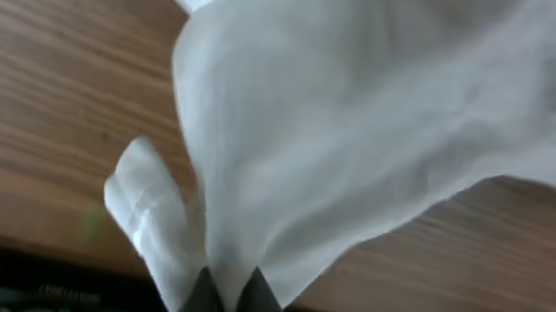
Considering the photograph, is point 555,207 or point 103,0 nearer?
point 103,0

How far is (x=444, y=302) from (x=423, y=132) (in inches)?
9.23

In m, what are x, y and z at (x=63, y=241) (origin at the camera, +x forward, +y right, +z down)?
(0.282, -0.146, 0.059)

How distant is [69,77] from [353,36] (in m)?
0.113

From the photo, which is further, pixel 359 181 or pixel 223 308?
pixel 359 181

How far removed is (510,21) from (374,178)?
8.8cm

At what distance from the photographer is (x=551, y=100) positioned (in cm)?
19.0

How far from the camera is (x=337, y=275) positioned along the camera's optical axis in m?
0.331

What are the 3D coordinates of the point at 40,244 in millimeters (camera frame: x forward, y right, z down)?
(285, -166, 62)

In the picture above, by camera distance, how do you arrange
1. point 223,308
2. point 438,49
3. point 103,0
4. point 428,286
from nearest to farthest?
1. point 223,308
2. point 103,0
3. point 438,49
4. point 428,286

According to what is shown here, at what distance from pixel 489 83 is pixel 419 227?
11.6cm

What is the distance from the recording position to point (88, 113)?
0.182 meters

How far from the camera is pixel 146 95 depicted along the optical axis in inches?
6.86

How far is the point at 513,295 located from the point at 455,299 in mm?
43

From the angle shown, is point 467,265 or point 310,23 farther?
point 467,265

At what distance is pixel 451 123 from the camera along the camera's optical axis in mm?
197

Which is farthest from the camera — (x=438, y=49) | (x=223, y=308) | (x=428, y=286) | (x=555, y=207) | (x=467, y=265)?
(x=428, y=286)

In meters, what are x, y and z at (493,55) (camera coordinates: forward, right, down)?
(0.170, 0.082, -0.039)

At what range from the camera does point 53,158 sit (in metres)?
0.208

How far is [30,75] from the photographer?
163 millimetres

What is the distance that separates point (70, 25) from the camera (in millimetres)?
145

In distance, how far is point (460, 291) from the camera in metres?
0.362
